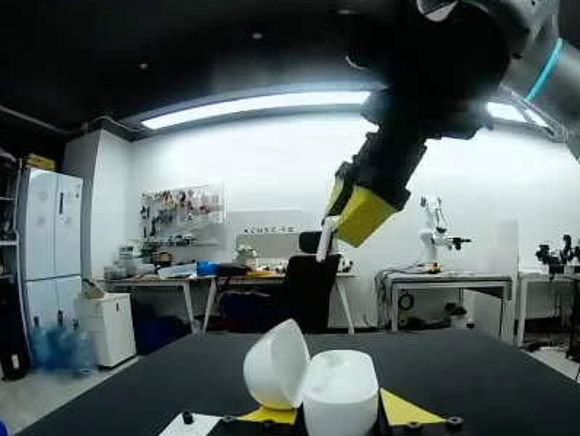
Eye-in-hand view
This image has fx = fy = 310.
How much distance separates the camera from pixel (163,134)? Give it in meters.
about 3.681 meters

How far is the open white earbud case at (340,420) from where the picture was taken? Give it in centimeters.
about 8.5 centimeters

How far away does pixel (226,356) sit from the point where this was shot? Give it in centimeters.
about 50.2 centimeters

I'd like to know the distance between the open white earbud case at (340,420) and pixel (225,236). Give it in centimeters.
about 325.3 centimeters

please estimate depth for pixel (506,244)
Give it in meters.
about 2.353 meters

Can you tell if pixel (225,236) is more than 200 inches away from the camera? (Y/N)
N

